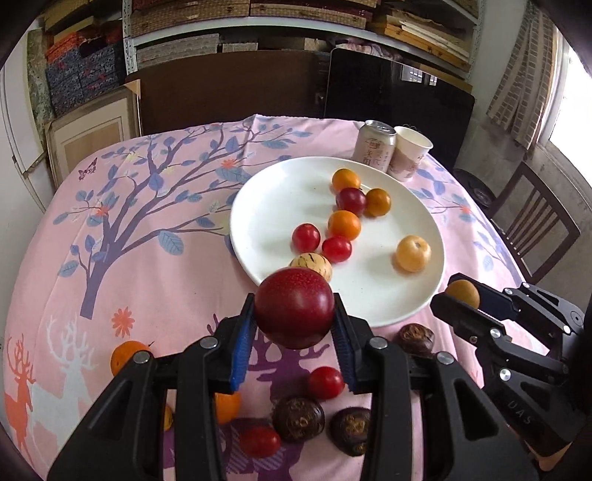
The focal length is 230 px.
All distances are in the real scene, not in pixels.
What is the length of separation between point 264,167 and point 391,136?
0.206 m

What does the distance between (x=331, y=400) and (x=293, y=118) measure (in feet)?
1.772

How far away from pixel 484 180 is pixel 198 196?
1.618 metres

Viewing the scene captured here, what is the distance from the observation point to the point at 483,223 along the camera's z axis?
0.309 meters

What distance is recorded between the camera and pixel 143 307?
18.7cm

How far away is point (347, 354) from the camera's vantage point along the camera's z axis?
77 millimetres

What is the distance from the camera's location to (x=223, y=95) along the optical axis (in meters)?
0.827

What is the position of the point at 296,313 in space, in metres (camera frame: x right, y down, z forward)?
(0.000, 0.030, 0.090)

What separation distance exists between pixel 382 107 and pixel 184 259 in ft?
3.602

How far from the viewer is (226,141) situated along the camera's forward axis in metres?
0.387

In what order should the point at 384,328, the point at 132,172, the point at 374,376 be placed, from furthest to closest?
1. the point at 132,172
2. the point at 384,328
3. the point at 374,376

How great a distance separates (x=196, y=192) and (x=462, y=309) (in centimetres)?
33.2

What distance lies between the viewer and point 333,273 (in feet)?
0.764

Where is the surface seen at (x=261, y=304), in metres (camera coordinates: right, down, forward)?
(-0.015, 0.028, 0.097)

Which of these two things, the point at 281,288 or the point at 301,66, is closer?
the point at 281,288

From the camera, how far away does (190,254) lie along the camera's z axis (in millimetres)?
236

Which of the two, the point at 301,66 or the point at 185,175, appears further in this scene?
the point at 301,66

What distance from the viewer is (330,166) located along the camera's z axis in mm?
330

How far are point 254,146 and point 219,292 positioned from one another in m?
0.282

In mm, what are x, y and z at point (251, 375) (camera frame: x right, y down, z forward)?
(-37, 113, 166)

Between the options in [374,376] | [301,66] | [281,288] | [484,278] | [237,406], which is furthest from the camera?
[301,66]

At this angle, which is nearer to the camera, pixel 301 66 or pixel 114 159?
pixel 114 159

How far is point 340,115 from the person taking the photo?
0.942m
